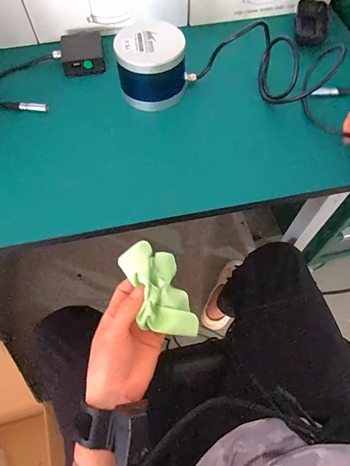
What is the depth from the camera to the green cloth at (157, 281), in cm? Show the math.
Edges: (137, 242), (173, 336)
Physical size parallel to the image plane ≈ 11.2 cm
Size in pixels = √((173 - 137)² + (336 - 242)²) = 101 px
Focal length ≈ 330 px
Depth = focal length × physical size / size in pixels = 330 × 11.2 / 101 = 36.6 cm
